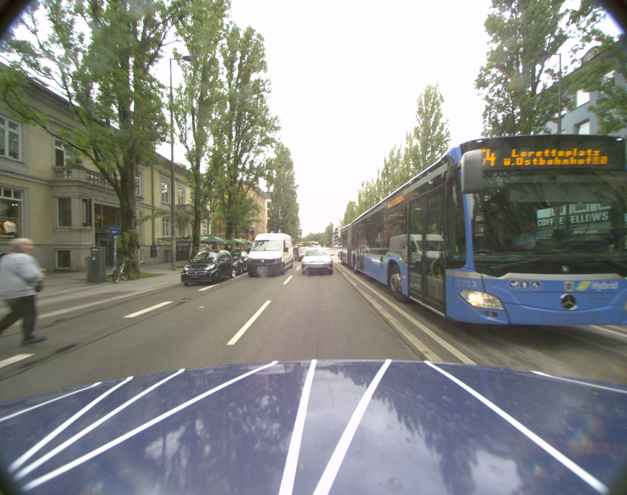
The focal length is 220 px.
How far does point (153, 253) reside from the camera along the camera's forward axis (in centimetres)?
2158

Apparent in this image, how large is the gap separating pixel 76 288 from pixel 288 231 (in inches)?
1751

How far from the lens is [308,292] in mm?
8032

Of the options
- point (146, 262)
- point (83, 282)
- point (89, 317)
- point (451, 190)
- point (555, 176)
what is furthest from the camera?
point (146, 262)

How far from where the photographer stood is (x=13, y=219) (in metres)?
12.5

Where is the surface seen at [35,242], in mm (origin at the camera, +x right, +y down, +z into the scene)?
(-16151, -423, 12733)

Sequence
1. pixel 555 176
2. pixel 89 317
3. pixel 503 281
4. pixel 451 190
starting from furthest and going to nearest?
pixel 89 317 → pixel 555 176 → pixel 503 281 → pixel 451 190

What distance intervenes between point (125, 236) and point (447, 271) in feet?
46.3

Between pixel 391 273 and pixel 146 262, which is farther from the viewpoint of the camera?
pixel 146 262

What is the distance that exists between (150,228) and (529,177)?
26.4 metres

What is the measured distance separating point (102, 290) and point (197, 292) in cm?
399

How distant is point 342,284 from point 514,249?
6.13 m

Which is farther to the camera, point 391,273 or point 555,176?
point 391,273

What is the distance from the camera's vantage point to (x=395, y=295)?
564 cm

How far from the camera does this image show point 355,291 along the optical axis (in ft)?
25.3

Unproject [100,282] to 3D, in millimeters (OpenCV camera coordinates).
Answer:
(-9579, 1470, 9823)

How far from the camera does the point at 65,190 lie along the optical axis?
44.3ft

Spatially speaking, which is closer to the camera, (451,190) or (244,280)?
(451,190)

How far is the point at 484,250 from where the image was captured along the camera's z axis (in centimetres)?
454

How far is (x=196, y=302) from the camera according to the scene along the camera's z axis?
703 centimetres

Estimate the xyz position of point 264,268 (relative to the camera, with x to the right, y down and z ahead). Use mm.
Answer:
(-2685, 969, 11751)

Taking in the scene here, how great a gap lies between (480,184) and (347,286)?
6587 mm

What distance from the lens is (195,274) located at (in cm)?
927
